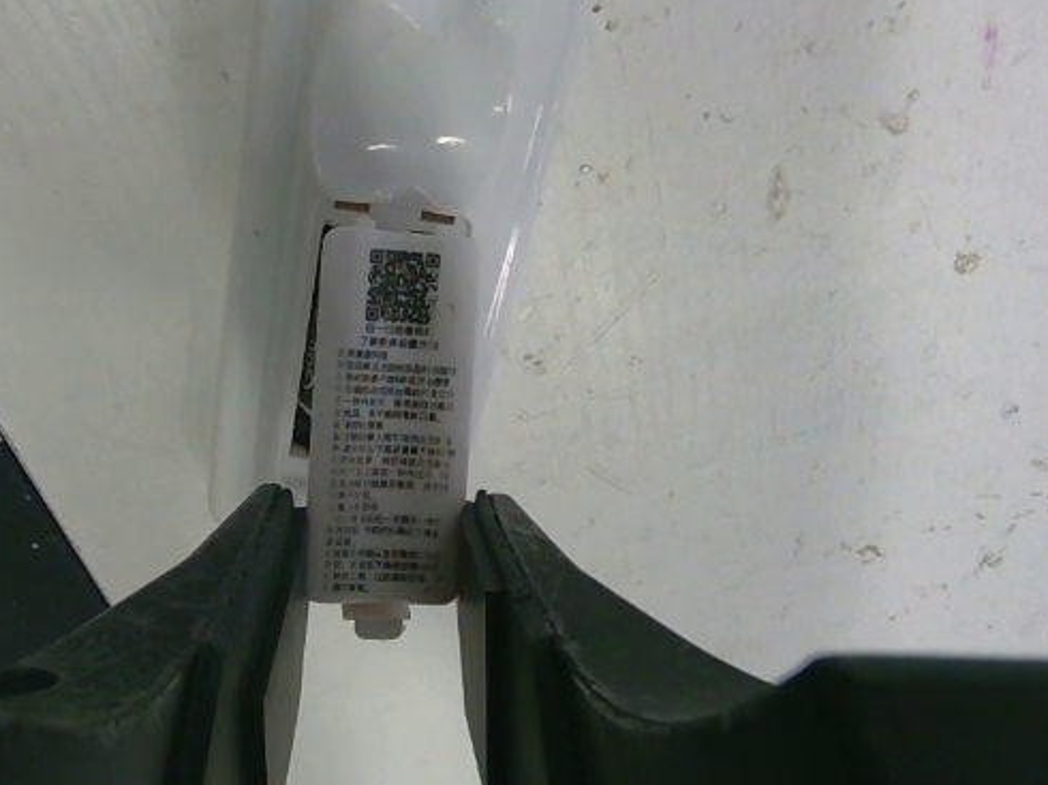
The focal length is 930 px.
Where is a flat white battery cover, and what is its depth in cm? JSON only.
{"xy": [392, 413], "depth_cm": 13.7}
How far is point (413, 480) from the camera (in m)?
0.137
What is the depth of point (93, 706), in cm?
6.4
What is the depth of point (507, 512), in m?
0.130
